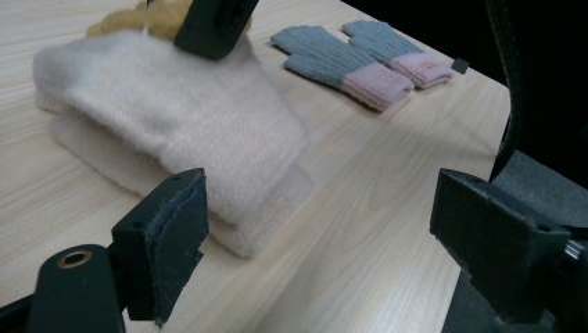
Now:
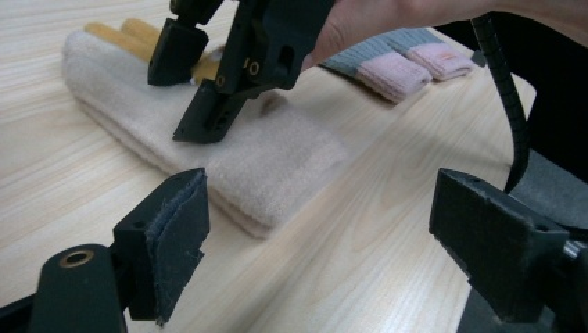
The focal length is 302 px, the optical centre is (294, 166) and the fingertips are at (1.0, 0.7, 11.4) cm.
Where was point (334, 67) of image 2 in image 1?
[321, 79]
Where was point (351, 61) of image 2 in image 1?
[336, 73]
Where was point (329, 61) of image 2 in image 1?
[315, 74]
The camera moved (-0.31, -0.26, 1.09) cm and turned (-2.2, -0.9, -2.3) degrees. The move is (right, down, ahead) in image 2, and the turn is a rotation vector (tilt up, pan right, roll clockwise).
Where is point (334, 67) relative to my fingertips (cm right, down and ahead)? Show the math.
Match in image 1: (321, 79)
Lens distortion: small
Corrected for the turn = (321, 79) rotated by (2.2, 0.9, 2.3) degrees = (330, 67)
Parallax in x = 330 - 334 = -4 px, too small to triangulate
Estimated depth ≈ 28.9 cm
Right of the camera = (x - centre x) * depth / focal length = (334 - 294) * 28.9 / 302 = 3.8 cm
Down from the camera = (y - centre y) * depth / focal length = (67 - 166) * 28.9 / 302 = -9.5 cm
From the fingertips = (right, down, depth) - fingertips = (3.8, -9.5, 28.9) - (1.0, 0.7, 11.4) = (2.8, -10.2, 17.5) cm
Between the fingers? no
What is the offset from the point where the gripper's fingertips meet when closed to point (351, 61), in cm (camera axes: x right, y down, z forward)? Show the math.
Match in image 1: (336, 73)
Lens distortion: small
Corrected for the turn = (336, 73) rotated by (2.2, 0.9, 2.3) degrees = (345, 62)
Parallax in x = 345 - 351 = -6 px, too small to triangulate
Estimated depth ≈ 28.9 cm
Right of the camera = (x - centre x) * depth / focal length = (351 - 294) * 28.9 / 302 = 5.5 cm
Down from the camera = (y - centre y) * depth / focal length = (61 - 166) * 28.9 / 302 = -10.0 cm
From the fingertips = (right, down, depth) - fingertips = (5.5, -10.0, 28.9) - (1.0, 0.7, 11.4) = (4.5, -10.7, 17.5) cm
Between the fingers? no
